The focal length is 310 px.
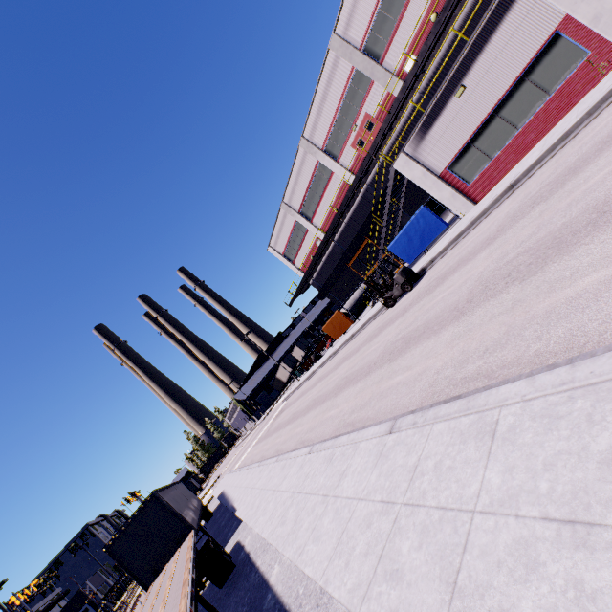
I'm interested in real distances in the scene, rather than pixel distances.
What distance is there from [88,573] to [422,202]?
315 feet

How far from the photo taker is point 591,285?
419 centimetres

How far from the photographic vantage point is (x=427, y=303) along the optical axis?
37.3 feet

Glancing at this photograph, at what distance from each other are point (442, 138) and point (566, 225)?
11.8m

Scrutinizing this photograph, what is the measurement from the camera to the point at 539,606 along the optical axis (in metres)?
1.99

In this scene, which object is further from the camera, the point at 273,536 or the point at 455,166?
the point at 455,166

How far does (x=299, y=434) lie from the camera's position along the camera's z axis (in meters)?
15.3

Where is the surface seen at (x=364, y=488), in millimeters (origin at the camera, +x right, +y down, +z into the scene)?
(981, 3039, 5105)

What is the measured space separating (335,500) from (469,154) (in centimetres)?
1668

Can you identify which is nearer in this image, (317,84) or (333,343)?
(317,84)

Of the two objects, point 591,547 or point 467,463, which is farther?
point 467,463

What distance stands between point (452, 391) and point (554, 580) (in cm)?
353

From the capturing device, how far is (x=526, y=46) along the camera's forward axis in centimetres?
1194

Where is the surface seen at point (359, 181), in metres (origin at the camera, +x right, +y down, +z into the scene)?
(4.54, -10.67, 26.16)

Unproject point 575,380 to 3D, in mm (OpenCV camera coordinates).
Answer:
(2596, 715, 2951)

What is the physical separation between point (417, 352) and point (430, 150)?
12.6 metres

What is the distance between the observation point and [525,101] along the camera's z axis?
1302 centimetres

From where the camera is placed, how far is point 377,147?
23.9 meters

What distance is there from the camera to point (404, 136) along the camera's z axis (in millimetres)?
23875

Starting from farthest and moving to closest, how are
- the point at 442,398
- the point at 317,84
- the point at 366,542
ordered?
the point at 317,84 → the point at 442,398 → the point at 366,542

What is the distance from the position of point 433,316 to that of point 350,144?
22359mm

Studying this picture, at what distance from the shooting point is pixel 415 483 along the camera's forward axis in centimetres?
402

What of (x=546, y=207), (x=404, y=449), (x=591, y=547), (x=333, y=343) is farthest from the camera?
(x=333, y=343)
